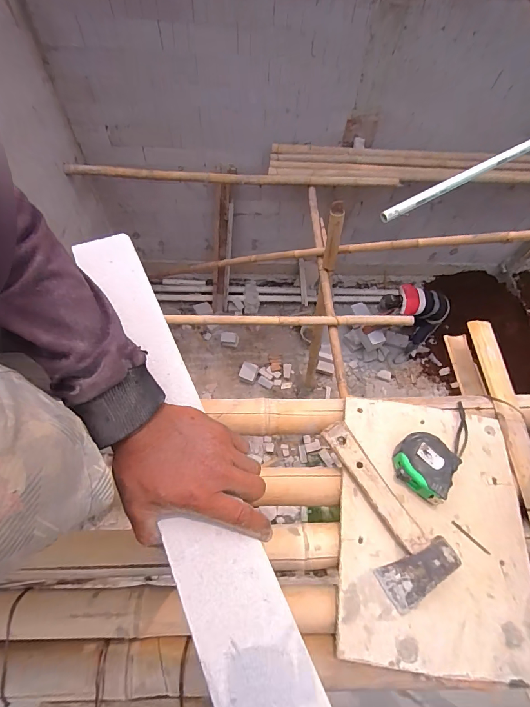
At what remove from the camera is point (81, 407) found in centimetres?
28.6

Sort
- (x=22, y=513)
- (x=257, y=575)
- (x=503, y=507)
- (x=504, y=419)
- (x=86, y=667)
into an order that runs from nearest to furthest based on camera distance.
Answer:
(x=22, y=513) → (x=257, y=575) → (x=86, y=667) → (x=503, y=507) → (x=504, y=419)

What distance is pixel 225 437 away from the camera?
33.6cm

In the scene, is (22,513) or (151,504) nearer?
(22,513)

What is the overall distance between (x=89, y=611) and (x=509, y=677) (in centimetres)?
49.4

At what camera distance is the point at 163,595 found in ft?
1.497

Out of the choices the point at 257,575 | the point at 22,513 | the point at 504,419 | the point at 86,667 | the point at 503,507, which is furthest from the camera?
the point at 504,419

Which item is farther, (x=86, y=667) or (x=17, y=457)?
(x=86, y=667)

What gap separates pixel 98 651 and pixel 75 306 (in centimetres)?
43.0

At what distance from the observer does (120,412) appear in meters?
0.296

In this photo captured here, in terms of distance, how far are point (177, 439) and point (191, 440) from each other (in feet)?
0.038

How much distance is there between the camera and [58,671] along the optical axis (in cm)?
42.2

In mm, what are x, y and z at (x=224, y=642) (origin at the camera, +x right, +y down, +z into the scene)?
(-31, 216, 272)

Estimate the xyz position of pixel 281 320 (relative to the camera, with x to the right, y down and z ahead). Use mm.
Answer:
(116, -233, 2559)

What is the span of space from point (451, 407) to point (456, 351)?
0.158 metres

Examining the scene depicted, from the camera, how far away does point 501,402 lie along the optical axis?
0.582 m

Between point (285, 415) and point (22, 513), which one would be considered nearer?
point (22, 513)

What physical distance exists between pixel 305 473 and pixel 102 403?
0.342m

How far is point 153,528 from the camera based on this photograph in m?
0.306

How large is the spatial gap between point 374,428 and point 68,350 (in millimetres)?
442

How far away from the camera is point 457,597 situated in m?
0.449

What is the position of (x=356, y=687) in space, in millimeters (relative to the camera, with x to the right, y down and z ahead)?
(110, 400, 436)

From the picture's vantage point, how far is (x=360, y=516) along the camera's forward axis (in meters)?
0.494
